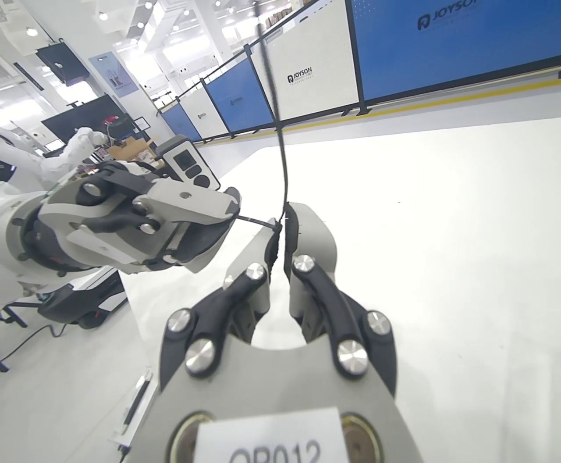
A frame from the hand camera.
How far is the table at (438, 196) from where the picture was taken? A rough figure will do. Don't use digits.

Twenty-seven centimetres

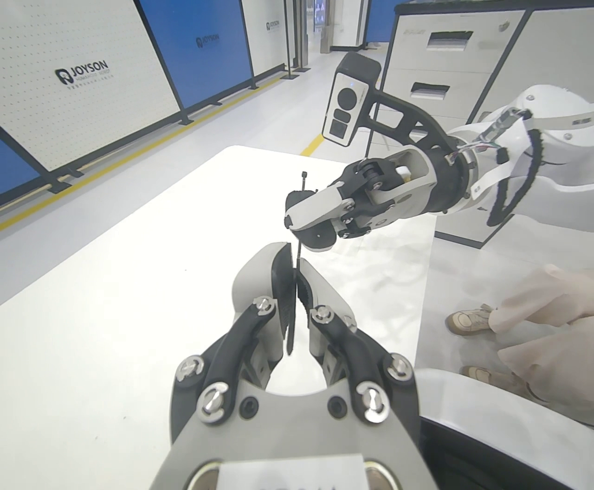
How far is the grey filing cabinet at (441, 70) from where the picture was taken? A rough figure will do. Don't use digits.

Sixty-nine centimetres

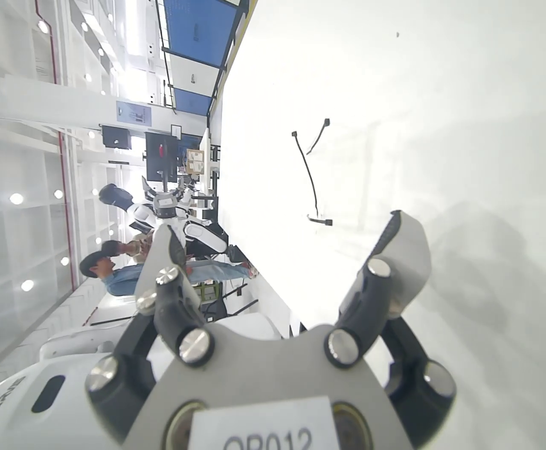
How far is point (63, 411) from where the picture was taken? A rough figure will do. Don't use digits.

Thirty centimetres

